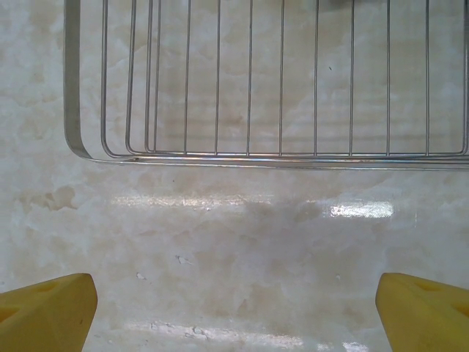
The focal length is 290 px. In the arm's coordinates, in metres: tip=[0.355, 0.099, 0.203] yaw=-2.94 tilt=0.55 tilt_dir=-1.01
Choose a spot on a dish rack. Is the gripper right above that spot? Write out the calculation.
Dish rack: at (306, 89)
Spot straight below the gripper: (276, 227)
Error right in the image ≈ 0.032 m
Error up in the image ≈ 0.132 m
Image right, in the arm's axes = (cos(yaw), sin(yaw)) = (cos(-2.94), sin(-2.94)) = (-0.980, -0.200)
Image up, in the arm's axes = (-sin(yaw), cos(yaw)) = (0.200, -0.980)
Move = error right · image right + error up · image up = 0.032 · (-0.980, -0.200) + 0.132 · (0.200, -0.980) = (-0.005, -0.136) m
New position = tip + move = (0.355, 0.099) + (-0.005, -0.136) = (0.350, -0.037) m
Length of the move = √((-0.005)² + (-0.136)²) = 0.136 m
Lined up (within 0.02 m)? 0.136 ≥ 0.02, so no
